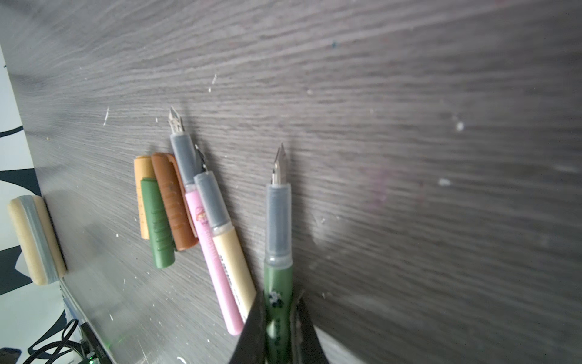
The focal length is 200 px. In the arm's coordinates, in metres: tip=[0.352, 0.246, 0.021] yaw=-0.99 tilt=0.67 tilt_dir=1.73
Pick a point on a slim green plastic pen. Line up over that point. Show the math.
Slim green plastic pen: pixel (278, 277)
Where the gripper would land: (285, 292)
Error right in the picture ≈ 0.006 m (measured parallel to the ground, though from here the point appears left of the landing spot)
Error up in the picture ≈ 0.019 m
Picture right, in the arm's axes = (cos(yaw), sin(yaw)) = (cos(-0.99), sin(-0.99)) = (0.549, -0.836)
Picture up, in the arm's axes = (-sin(yaw), cos(yaw)) = (0.836, 0.549)
Move = error right * picture right + error up * picture up = 0.006 * (0.549, -0.836) + 0.019 * (0.836, 0.549) = (0.019, 0.005) m
Goal = tip + move = (0.352, 0.246) + (0.019, 0.005) = (0.371, 0.251) m
Length of the move = sqrt(0.019^2 + 0.005^2) = 0.01965 m
Lined up already (within 0.02 m)? 0.01965 < 0.02, so yes
